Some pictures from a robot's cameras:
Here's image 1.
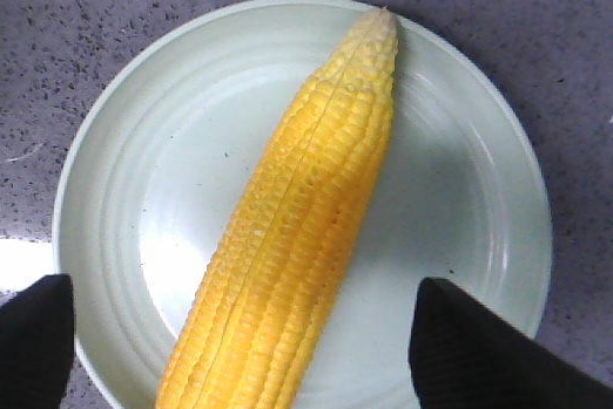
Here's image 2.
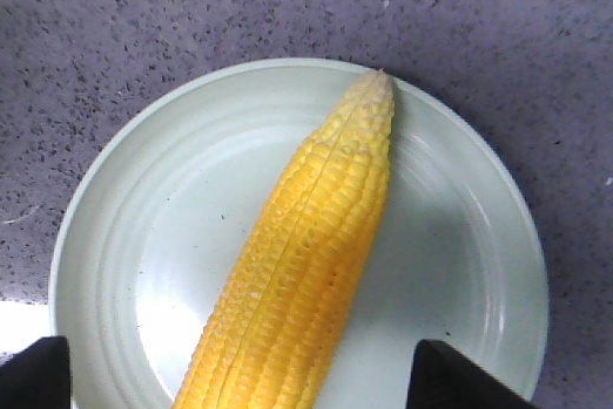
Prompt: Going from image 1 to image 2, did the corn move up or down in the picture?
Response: Down.

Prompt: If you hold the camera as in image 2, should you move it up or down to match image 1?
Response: Down.

